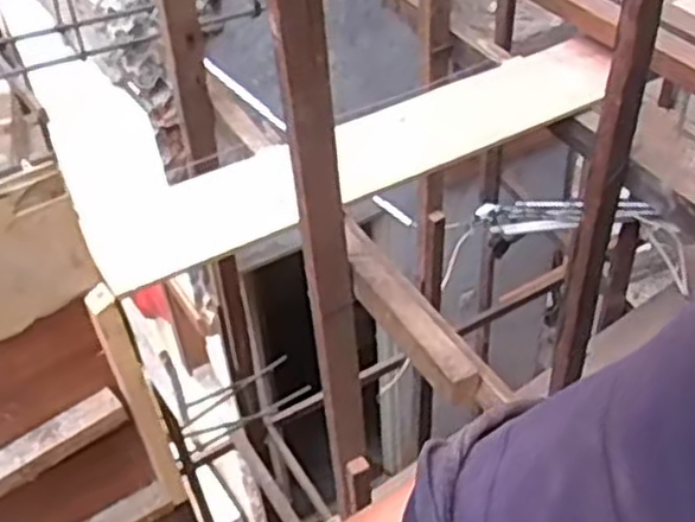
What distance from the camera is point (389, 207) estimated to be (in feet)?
7.431

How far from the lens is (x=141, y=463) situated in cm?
153.8

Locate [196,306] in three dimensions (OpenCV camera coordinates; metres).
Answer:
(-0.513, 0.161, 2.918)

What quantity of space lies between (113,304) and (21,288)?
0.418ft

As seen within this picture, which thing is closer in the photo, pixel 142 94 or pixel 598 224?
pixel 598 224

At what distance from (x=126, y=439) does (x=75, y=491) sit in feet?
0.438

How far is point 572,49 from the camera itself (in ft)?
5.423

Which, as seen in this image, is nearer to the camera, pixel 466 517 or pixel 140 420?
pixel 466 517

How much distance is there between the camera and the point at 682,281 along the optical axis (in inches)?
95.63

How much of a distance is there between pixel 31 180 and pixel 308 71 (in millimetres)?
409

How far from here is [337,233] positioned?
127.1 centimetres

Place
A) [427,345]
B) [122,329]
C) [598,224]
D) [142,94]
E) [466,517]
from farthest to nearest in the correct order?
[142,94], [598,224], [122,329], [427,345], [466,517]

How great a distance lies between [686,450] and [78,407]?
134.1 centimetres

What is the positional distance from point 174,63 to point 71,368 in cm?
59.6

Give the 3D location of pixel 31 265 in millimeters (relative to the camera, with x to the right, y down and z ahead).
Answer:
(-450, 9, 1242)

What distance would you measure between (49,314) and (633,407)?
1.219 meters

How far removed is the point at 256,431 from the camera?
7.496 ft

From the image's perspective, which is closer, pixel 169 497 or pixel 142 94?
pixel 169 497

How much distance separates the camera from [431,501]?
22.2 cm

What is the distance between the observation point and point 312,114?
1.115 meters

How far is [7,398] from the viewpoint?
1316 mm

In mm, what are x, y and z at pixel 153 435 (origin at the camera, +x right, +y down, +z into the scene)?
(-339, 310, 1488)

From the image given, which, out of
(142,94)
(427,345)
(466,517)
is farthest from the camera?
(142,94)
